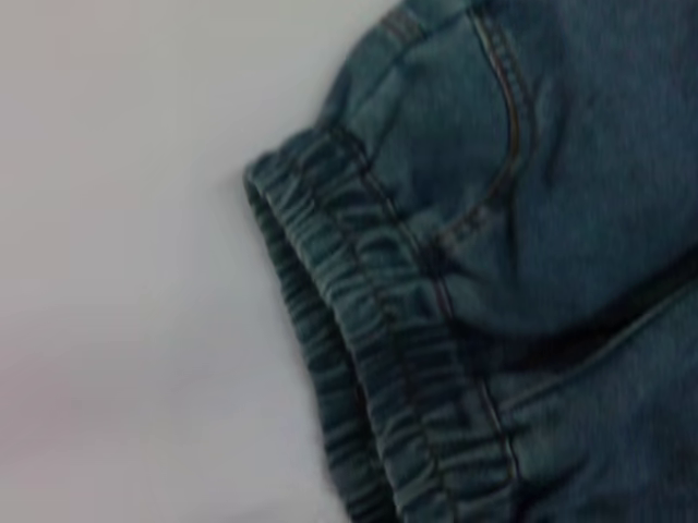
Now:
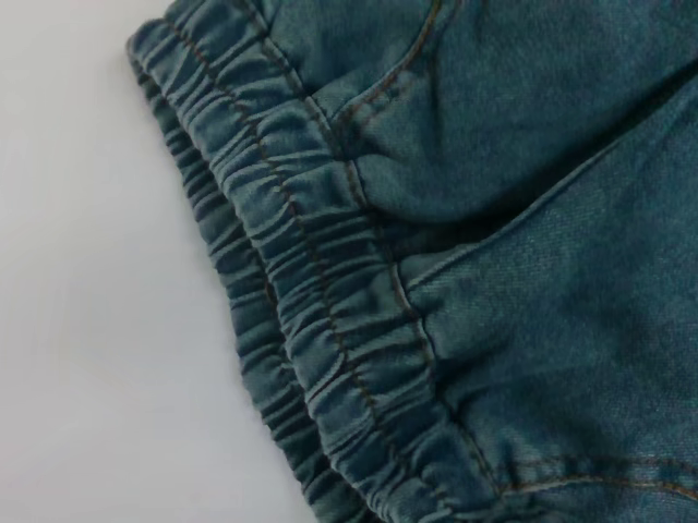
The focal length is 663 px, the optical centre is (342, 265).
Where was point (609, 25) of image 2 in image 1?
[662, 181]
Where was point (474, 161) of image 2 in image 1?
[547, 287]
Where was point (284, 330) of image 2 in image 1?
[375, 430]
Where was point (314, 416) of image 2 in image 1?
[401, 513]
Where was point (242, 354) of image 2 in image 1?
[329, 449]
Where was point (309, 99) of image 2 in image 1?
[401, 225]
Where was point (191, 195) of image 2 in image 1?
[288, 300]
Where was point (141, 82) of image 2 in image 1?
[251, 200]
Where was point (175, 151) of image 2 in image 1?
[276, 261]
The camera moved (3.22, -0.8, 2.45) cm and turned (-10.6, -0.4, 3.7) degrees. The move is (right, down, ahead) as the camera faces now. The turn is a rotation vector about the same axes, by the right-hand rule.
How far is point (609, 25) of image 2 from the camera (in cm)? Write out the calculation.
In image 1: (662, 181)
Lens distortion: small
Corrected for the turn = (662, 181) rotated by (10.6, 0.4, -3.7) degrees = (672, 29)
Shift in x = 672 − 609 = 63 px
Pixels from centre = 672 − 342 = 330 px
Depth = (focal length × move right − pixels from centre × move ahead) / shift = (663 × 3.22 − 330 × 2.45) / 63 = (2134.86 − 808.5) / 63 = 1326.36 / 63 = 21.1 cm
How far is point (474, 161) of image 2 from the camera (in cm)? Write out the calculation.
In image 1: (547, 287)
Lens distortion: small
Corrected for the turn = (547, 287) rotated by (10.6, 0.4, -3.7) degrees = (552, 150)
Shift in x = 552 − 474 = 78 px
Pixels from centre = 552 − 342 = 210 px
Depth = (focal length × move right − pixels from centre × move ahead) / shift = (663 × 3.22 − 210 × 2.45) / 78 = (2134.86 − 514.5) / 78 = 1620.36 / 78 = 20.8 cm
